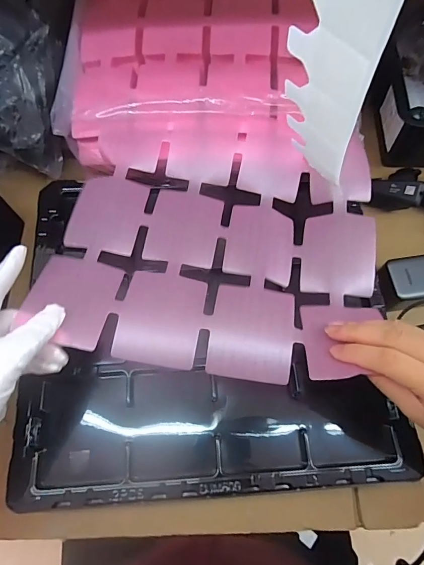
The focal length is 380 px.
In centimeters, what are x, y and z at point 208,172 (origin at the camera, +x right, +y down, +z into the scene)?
(-0.4, -12.1, 42.1)

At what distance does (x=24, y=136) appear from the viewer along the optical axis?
1.597 feet

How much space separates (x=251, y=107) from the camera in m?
0.420

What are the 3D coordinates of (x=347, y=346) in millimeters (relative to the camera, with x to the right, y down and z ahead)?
(107, 51, 300)

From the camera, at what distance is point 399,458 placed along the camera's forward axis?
0.342 metres

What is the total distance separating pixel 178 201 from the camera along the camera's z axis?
0.412 metres

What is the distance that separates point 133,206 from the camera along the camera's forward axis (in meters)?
0.403

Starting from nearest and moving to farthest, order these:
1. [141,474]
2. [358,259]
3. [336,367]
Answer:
[336,367]
[141,474]
[358,259]

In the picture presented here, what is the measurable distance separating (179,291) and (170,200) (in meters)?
0.113

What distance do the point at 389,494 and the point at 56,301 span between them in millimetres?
402

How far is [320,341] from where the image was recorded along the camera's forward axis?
1.070 feet

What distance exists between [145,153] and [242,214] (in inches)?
5.12

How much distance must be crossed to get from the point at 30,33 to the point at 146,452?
49.8cm

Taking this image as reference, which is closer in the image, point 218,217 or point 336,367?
point 336,367

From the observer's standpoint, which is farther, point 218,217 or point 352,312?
point 218,217

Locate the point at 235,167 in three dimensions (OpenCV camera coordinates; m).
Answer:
(0.026, -0.127, 0.419)

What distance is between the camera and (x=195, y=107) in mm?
420

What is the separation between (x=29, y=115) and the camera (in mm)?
479

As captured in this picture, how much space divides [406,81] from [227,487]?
533 mm

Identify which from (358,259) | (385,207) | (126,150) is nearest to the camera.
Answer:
(358,259)

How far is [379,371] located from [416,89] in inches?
16.13

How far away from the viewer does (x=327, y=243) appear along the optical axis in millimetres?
394

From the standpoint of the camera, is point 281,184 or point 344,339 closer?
point 344,339
